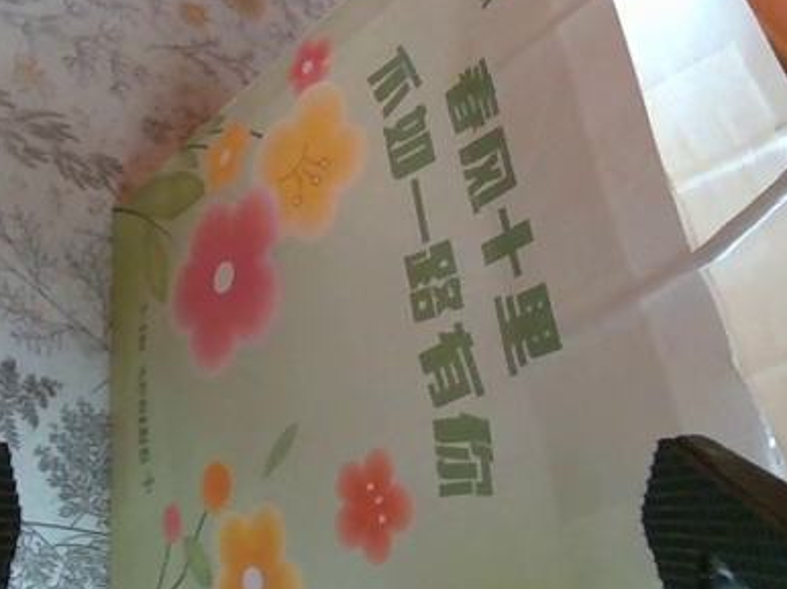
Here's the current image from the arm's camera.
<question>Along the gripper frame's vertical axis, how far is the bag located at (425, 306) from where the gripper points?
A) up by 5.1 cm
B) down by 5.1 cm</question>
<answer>B</answer>
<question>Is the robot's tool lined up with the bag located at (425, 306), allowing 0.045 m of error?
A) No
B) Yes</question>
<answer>A</answer>
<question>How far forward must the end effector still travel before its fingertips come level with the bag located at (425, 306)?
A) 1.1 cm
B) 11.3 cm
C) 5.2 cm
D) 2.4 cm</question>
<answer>B</answer>
